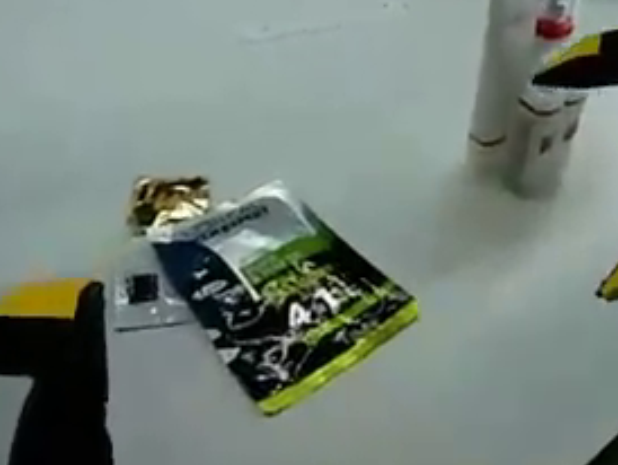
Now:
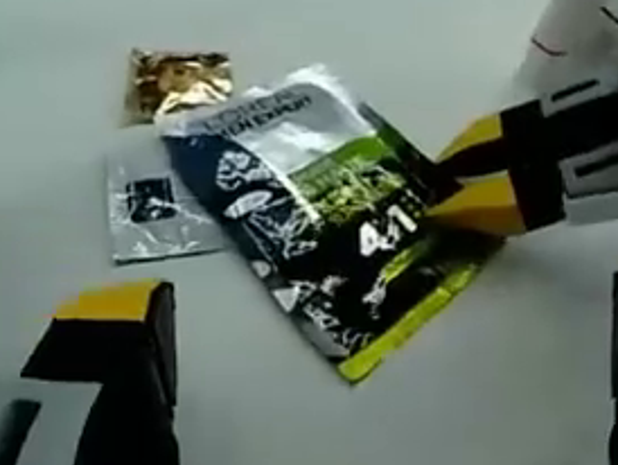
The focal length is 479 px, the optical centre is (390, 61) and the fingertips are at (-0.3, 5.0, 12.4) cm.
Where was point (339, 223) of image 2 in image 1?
[274, 303]
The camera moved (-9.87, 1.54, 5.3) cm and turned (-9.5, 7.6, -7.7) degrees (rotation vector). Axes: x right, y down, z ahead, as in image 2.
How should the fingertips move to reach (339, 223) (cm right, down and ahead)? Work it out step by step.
Match in image 1: (274, 303)
Lens distortion: too large to triangulate
Depth ≈ 21.6 cm
Right of the camera ≈ -2.4 cm
Down from the camera ≈ 7.7 cm
Offset = (right, down, depth) − fingertips = (-2.4, 7.7, 21.6) − (-0.3, 5.0, 12.4) = (-2.1, 2.7, 9.2) cm
Would closing now pinch that exact spot? no
